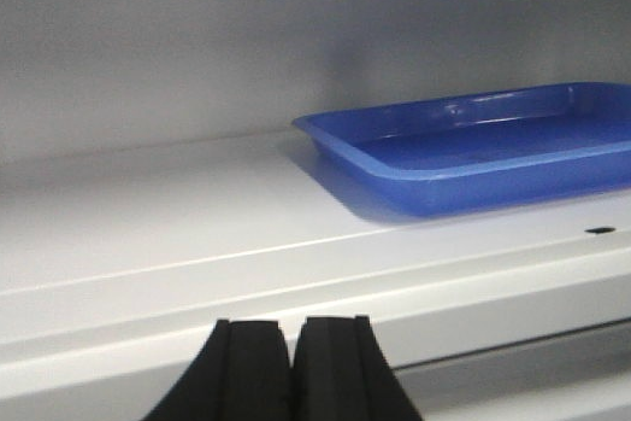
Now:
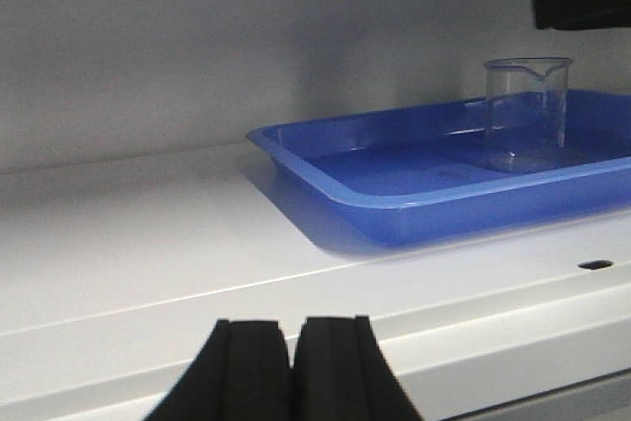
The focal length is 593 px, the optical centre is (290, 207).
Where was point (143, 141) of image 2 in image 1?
[197, 128]
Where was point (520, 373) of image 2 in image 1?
[526, 315]
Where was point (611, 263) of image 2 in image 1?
[614, 229]
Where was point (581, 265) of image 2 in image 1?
[587, 230]
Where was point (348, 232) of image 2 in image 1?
[383, 204]
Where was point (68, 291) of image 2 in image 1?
[143, 246]
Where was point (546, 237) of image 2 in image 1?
[560, 209]
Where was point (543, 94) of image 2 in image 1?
[567, 84]
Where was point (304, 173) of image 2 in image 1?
[344, 152]
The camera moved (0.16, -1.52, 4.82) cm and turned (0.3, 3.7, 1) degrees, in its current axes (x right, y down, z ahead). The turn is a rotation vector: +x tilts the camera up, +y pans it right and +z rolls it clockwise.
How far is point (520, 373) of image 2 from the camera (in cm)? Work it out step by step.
Same point in image 1: (526, 315)
Lens distortion: small
With the camera's turn undone = (526, 315) rotated by (-0.3, -3.7, -1) degrees = (485, 312)
Disparity in y = 312 - 373 = -61 px
Pixels from centre = 312 - 207 = 105 px
Depth = (focal length * move down - pixels from centre * move ahead) / disparity = (593 * (-1.52) - 105 * 4.82) / (-61) = (-901.36 - 506.1) / (-61) = -1407.46 / (-61) = 23.1 cm
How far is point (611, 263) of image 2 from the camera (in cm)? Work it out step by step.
Same point in image 1: (614, 229)
Lens distortion: small
With the camera's turn undone = (614, 229) rotated by (-0.3, -3.7, -1) degrees = (566, 226)
Disparity in x = 566 - 611 = -45 px
Pixels from centre = 566 - 290 = 276 px
Depth = (focal length * move right - pixels from centre * move ahead) / disparity = (593 * 0.16 - 276 * 4.82) / (-45) = (94.88 - 1330.32) / (-45) = -1235.44 / (-45) = 27.5 cm
